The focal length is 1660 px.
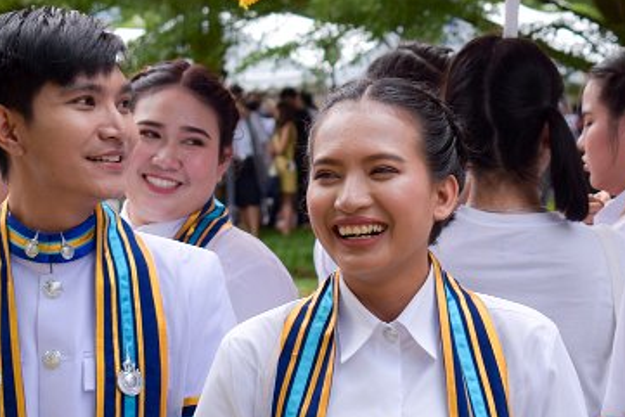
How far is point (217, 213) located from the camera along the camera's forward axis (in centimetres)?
411

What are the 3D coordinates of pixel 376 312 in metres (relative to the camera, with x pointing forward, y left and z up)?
(2.55, -0.10, -0.16)

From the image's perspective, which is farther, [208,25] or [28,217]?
[208,25]

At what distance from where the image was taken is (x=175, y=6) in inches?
591

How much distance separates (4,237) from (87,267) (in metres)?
0.15

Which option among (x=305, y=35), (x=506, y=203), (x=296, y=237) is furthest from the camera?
(x=296, y=237)

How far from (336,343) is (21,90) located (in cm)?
77

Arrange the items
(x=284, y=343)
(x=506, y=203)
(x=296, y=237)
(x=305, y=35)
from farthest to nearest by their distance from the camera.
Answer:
(x=296, y=237)
(x=305, y=35)
(x=506, y=203)
(x=284, y=343)

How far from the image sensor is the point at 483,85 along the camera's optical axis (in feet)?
12.0

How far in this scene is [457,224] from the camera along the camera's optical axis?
142 inches

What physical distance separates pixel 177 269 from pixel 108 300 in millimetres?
165

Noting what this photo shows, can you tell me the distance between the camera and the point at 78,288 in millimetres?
2806

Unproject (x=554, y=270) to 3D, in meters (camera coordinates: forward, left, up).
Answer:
(3.57, -0.52, -0.13)

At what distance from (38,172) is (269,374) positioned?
63cm

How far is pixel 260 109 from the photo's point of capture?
21.1 metres

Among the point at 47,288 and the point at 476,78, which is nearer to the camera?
the point at 47,288

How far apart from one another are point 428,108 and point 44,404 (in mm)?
792

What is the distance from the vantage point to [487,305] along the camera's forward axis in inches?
101

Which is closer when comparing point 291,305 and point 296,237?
point 291,305

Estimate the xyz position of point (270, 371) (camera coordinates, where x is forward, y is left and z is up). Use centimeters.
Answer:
(246, 6, -24)

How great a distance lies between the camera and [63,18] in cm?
291

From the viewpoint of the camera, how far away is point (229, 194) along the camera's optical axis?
18.9 m

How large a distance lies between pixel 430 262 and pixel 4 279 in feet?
2.34
